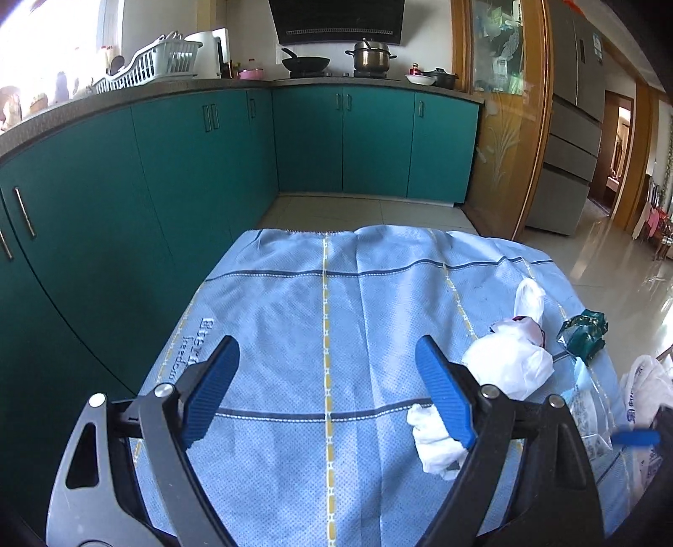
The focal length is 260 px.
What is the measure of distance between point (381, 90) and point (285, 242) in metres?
1.358

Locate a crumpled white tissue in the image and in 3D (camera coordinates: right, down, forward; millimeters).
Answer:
(433, 441), at (67, 107, 126)

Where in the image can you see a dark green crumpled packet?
(584, 332)

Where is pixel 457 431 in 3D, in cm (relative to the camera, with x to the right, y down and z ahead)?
(4.2, 5.2, 6.4)

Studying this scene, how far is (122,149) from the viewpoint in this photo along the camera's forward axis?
394 mm

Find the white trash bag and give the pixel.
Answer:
(648, 391)

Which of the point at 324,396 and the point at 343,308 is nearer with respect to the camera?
the point at 324,396

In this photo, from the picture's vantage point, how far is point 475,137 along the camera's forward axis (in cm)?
129.6

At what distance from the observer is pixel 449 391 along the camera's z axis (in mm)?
77

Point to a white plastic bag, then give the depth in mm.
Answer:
[510, 364], 149 mm

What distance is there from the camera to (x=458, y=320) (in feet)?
0.803

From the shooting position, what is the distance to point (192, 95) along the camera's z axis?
23.34 inches

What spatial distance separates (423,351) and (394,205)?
5.169 ft

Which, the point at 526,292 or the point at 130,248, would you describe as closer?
the point at 526,292

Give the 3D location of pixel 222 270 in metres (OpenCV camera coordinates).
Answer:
(-0.131, 0.000, 0.306)

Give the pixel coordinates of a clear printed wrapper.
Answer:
(591, 408)

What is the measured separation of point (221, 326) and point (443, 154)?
1.607 m

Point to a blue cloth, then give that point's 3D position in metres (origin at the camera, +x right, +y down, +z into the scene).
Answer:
(319, 319), at (-0.007, 0.048, 0.252)

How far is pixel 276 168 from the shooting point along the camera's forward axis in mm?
1513

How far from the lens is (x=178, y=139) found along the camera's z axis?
59.3 cm

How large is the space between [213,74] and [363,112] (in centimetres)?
87.2

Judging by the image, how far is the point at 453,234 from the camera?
15.17 inches

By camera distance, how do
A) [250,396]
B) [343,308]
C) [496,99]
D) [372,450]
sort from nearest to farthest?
[372,450] < [250,396] < [343,308] < [496,99]
